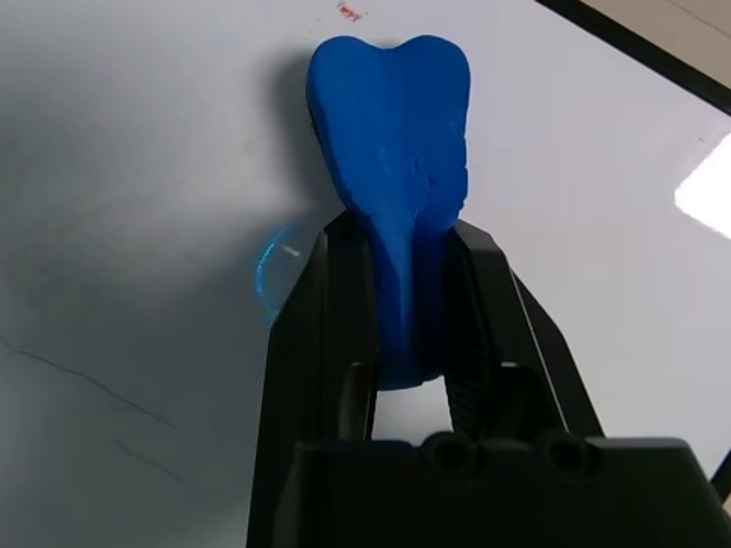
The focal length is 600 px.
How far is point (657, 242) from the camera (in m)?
0.17
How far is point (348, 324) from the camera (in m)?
0.09
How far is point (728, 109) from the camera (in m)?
0.18
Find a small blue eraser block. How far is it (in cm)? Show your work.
Pixel: (385, 186)
Opposite edges: (388, 49), (388, 388)
Apparent span = 388 - 49 = 339 px
Real span ≈ 7.5 cm
Distance from the camera = focal length × real span / apparent span = 600 × 7.5 / 339 = 13.3 cm
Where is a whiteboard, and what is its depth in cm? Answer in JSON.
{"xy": [613, 173], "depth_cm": 17.4}
